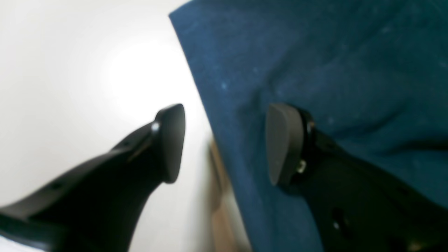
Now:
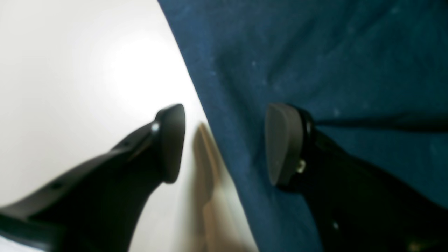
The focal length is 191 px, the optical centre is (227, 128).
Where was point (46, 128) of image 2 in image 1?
[64, 152]
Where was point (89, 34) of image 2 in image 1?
[104, 65]
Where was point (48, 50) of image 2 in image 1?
[66, 79]
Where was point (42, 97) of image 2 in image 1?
[61, 122]
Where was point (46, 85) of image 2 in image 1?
[65, 111]
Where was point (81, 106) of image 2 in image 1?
[97, 132]
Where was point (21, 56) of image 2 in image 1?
[41, 83]
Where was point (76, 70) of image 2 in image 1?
[93, 98]
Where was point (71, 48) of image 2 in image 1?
[88, 78]
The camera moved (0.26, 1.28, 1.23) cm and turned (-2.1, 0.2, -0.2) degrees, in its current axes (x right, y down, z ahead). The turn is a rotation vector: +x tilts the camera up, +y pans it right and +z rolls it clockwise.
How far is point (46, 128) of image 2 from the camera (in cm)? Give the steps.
Same point in image 1: (64, 152)
Lens distortion: small
Corrected for the turn = (64, 152) rotated by (2.1, -0.2, 0.2) degrees = (63, 144)
Shift in x = 63 − 46 = 17 px
Pixels from centre = 63 − 227 = -164 px
Depth = (focal length × move right − pixels from centre × move ahead) / shift = (191 × 0.26 − (-164) × 1.23) / 17 = (49.66 − (-201.72)) / 17 = 251.38 / 17 = 14.8 cm
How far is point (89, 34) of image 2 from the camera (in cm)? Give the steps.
Same point in image 1: (104, 65)
Lens distortion: small
Corrected for the turn = (104, 65) rotated by (2.1, -0.2, 0.2) degrees = (102, 57)
Shift in y = 57 − 34 = 23 px
Pixels from centre = 57 − 128 = -71 px
Depth = (focal length × move down − pixels from centre × move ahead) / shift = (191 × 1.28 − (-71) × 1.23) / 23 = (244.48 − (-87.33)) / 23 = 331.81 / 23 = 14.4 cm
